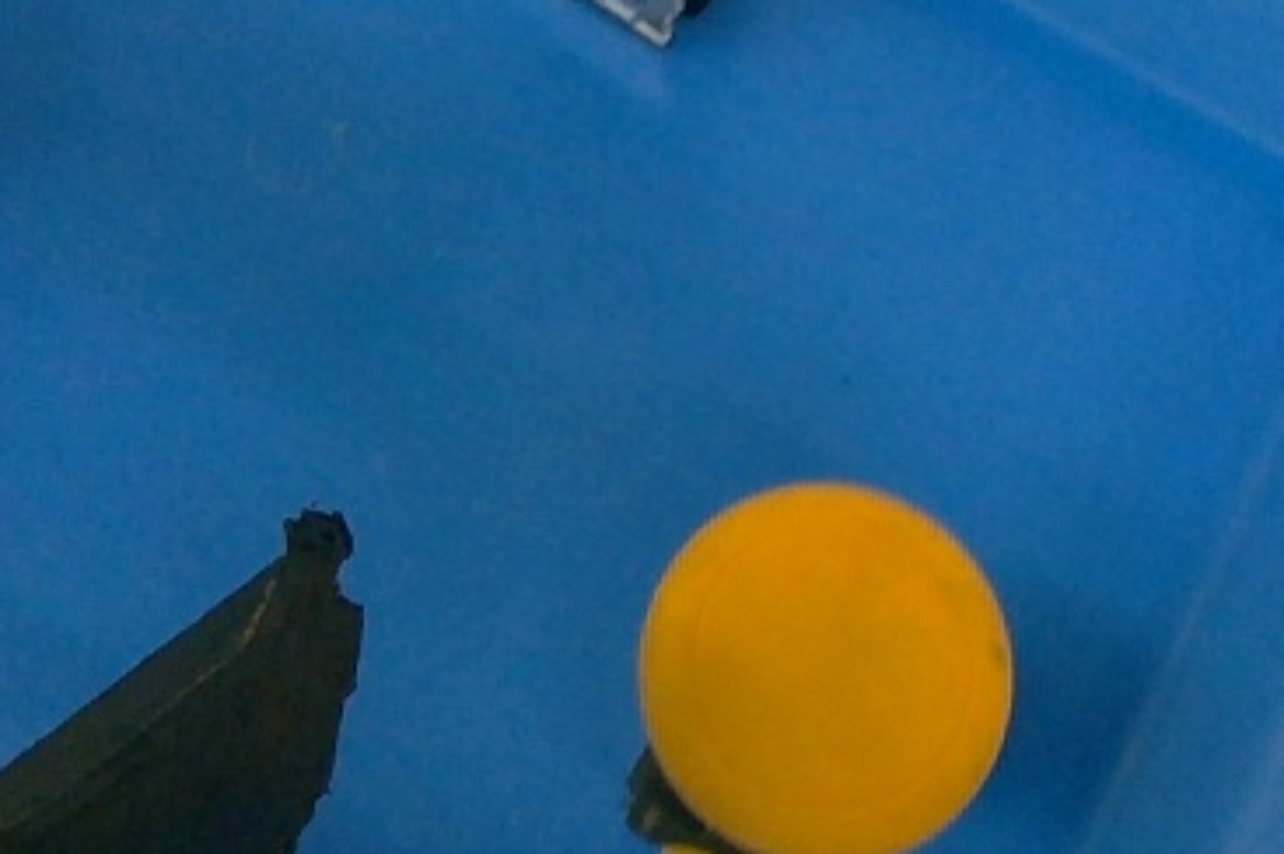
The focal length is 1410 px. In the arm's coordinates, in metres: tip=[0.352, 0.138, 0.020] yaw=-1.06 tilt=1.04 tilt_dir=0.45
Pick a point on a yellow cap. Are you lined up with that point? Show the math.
Yellow cap: pixel (820, 673)
Spot straight below the gripper: (845, 713)
Offset right in the picture ≈ -0.003 m
Offset up in the picture ≈ 0.004 m
Picture right, in the arm's axes = (cos(yaw), sin(yaw)) = (cos(-1.06), sin(-1.06)) = (0.489, -0.872)
Picture up, in the arm's axes = (-sin(yaw), cos(yaw)) = (0.872, 0.489)
Move = offset right × picture right + offset up × picture up = -0.003 × (0.489, -0.872) + 0.004 × (0.872, 0.489) = (0.002, 0.005) m
New position = tip + move = (0.352, 0.138) + (0.002, 0.005) = (0.354, 0.143) m
Distance to move = √(0.002² + 0.005²) = 0.005 m
Lined up (within 0.02 m)? 0.005 < 0.02, so yes
